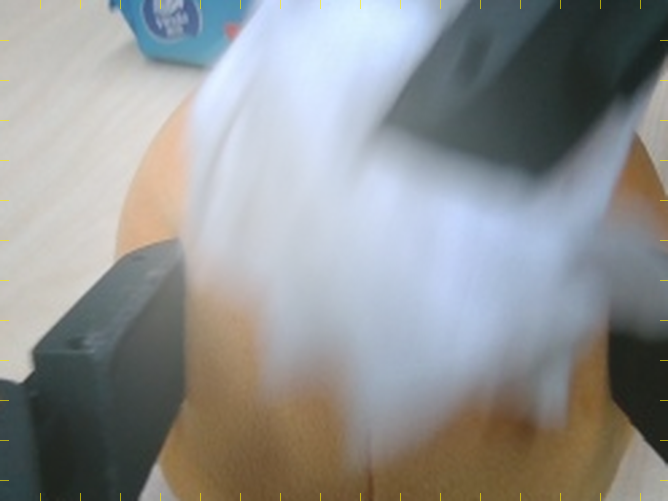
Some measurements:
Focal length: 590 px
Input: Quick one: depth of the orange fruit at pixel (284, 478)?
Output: About 0.078 metres
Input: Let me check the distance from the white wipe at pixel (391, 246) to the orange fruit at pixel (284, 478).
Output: About 0.035 metres
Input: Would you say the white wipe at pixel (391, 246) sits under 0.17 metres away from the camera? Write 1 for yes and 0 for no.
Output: 1
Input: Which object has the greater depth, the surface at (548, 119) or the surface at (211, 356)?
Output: The surface at (211, 356)
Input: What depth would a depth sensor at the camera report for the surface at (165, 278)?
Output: About 0.079 metres
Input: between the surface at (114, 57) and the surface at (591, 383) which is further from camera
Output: The surface at (114, 57)
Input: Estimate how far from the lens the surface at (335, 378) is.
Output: About 0.072 metres
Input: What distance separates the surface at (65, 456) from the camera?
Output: About 0.067 metres
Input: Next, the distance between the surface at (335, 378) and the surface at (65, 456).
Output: About 0.032 metres
